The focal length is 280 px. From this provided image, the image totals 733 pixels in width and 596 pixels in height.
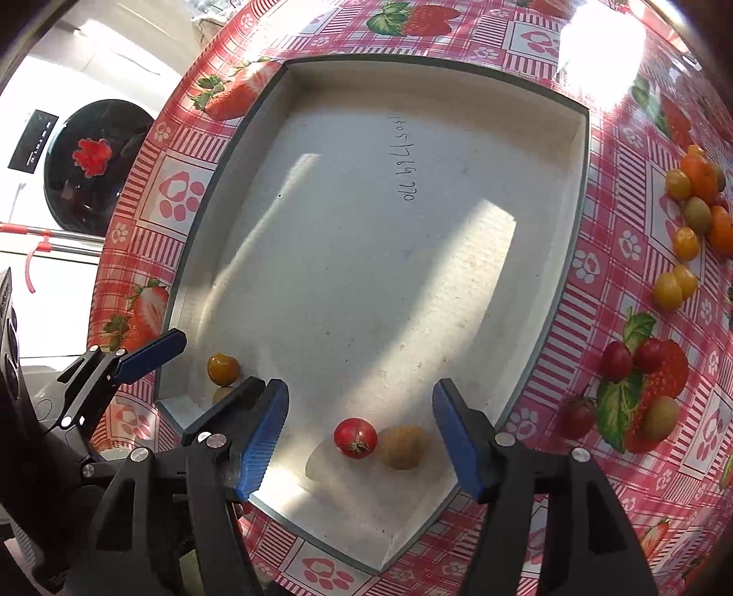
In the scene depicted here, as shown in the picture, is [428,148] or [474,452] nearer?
[474,452]

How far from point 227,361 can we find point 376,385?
0.103 meters

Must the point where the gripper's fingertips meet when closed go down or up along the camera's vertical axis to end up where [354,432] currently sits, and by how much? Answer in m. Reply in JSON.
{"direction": "down", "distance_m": 0.027}

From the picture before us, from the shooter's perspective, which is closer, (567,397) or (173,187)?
(567,397)

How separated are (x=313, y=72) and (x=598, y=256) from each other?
0.744ft

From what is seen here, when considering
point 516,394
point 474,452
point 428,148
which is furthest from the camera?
point 428,148

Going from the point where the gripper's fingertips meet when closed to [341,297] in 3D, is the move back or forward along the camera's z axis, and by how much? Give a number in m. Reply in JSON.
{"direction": "forward", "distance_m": 0.029}

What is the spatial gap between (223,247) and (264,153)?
7.9cm

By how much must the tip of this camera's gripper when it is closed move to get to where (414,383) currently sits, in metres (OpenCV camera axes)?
(0.028, 0.001, 0.015)

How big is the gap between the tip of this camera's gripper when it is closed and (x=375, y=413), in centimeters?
3.0

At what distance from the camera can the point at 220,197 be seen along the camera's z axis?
0.170 metres

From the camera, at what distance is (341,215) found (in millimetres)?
159

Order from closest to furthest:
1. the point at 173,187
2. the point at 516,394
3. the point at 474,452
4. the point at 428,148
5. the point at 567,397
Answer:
the point at 474,452 < the point at 516,394 < the point at 567,397 < the point at 428,148 < the point at 173,187

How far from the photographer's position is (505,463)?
6.6 centimetres

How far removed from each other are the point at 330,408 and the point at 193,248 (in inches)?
5.57

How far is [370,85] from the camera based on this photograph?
14.8 centimetres

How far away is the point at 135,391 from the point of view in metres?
0.221

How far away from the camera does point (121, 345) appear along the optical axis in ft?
0.672

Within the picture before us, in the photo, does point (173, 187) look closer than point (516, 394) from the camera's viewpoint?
No

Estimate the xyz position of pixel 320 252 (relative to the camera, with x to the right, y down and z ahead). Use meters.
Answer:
(-0.023, -0.036, 0.163)

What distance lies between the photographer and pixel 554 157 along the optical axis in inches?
4.60

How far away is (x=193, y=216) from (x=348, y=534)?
27.3cm

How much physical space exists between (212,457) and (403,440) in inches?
3.51

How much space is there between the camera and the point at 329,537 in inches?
5.30

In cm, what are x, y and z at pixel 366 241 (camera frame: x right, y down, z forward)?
(0.4, -4.0, 15.4)

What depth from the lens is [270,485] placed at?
6.40 inches

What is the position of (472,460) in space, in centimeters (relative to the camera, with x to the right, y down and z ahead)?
(3.5, 4.5, 7.3)
